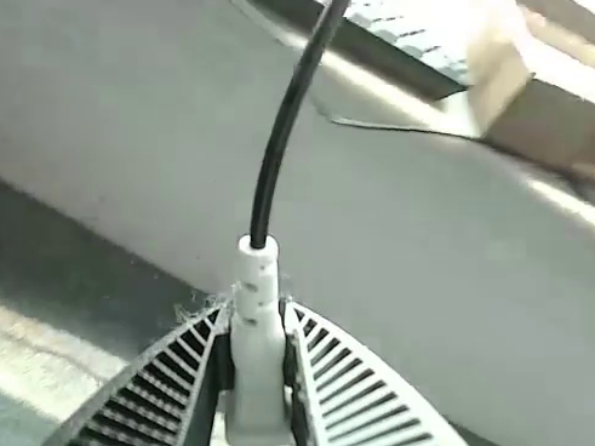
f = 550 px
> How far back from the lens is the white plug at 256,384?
12.2 centimetres
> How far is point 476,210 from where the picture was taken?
40.9 centimetres
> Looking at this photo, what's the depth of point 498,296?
44.6 centimetres
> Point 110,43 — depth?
43.6 centimetres
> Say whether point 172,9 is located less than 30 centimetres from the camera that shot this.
nope
